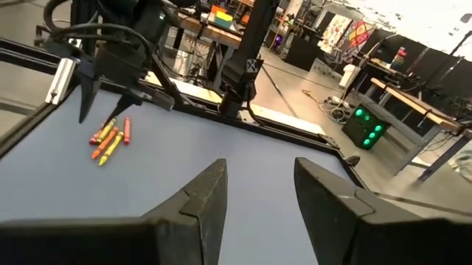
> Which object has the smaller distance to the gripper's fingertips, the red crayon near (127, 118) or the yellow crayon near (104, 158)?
the yellow crayon
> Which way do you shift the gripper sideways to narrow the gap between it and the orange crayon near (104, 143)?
left
